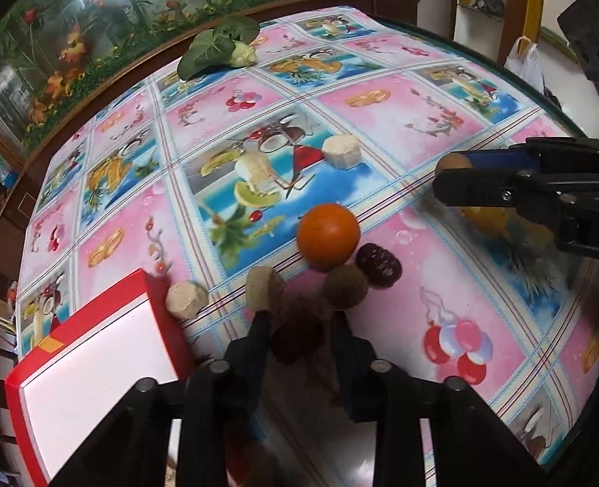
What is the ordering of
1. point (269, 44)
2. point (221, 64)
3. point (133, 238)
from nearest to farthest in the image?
point (133, 238)
point (221, 64)
point (269, 44)

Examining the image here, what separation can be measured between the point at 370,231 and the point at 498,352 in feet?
0.357

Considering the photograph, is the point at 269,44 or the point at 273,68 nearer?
the point at 273,68

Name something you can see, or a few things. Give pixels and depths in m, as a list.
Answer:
- leafy green vegetable (217, 48): 0.276 m
- dark red date (297, 339): 0.121 m
- brown round fruit (345, 286): 0.118 m
- red tray (97, 318): 0.128 m

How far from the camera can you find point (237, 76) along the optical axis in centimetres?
29.4

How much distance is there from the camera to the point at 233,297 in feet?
0.471

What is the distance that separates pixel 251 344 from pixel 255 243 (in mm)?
79

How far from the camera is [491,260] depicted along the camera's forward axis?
0.414 feet

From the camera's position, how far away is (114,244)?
182 mm

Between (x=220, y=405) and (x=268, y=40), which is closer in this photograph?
(x=220, y=405)

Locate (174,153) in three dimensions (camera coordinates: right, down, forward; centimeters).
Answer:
(-12.7, -9.2, 22.4)

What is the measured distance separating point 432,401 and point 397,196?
0.130m

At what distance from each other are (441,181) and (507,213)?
9.1cm

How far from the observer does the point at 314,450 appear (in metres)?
0.096

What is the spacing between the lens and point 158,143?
9.56 inches

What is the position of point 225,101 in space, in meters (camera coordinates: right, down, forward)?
(-0.087, -0.168, 0.257)

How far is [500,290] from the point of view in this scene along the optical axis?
116 millimetres

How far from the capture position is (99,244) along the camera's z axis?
18.6 centimetres
